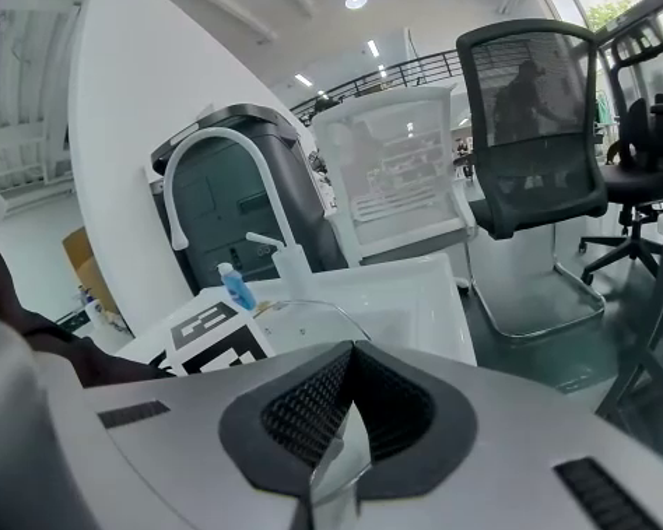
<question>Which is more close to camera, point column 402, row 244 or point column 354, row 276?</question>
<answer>Point column 354, row 276.</answer>
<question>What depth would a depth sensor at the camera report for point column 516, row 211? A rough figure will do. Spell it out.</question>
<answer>Forty-seven centimetres.</answer>
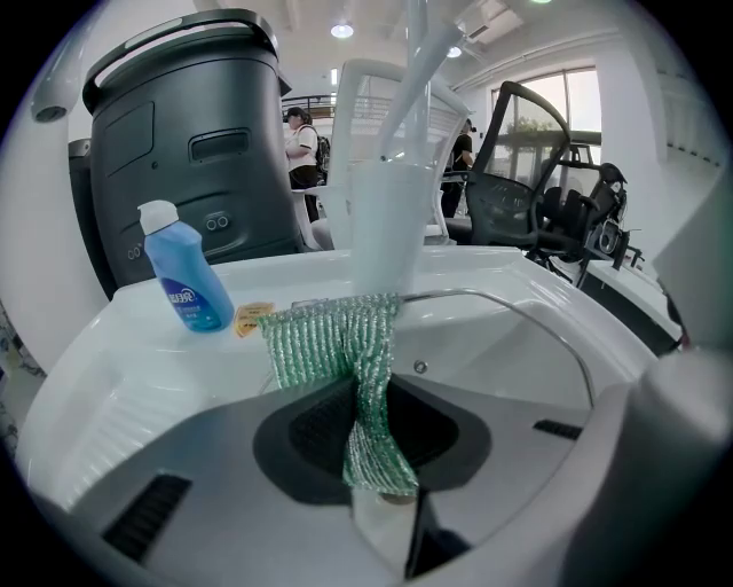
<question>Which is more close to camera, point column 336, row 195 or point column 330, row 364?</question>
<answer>Point column 330, row 364.</answer>
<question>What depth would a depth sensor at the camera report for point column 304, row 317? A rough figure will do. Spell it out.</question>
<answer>Eleven centimetres.</answer>
